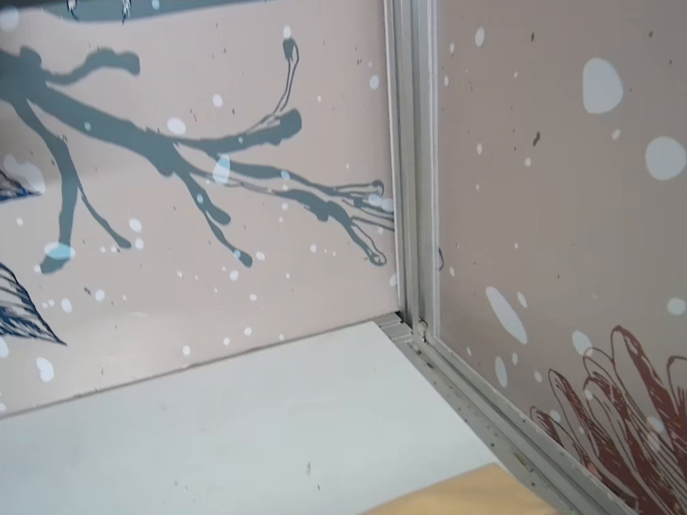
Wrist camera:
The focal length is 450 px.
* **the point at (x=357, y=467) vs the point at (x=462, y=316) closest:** the point at (x=357, y=467)
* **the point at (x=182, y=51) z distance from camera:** 46.8 cm
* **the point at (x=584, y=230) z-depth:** 35.7 cm
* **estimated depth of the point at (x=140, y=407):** 42.8 cm
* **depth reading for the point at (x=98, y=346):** 49.5 cm
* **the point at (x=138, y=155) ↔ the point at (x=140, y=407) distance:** 25.4 cm
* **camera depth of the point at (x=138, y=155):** 47.7 cm
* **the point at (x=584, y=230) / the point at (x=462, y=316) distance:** 19.8 cm
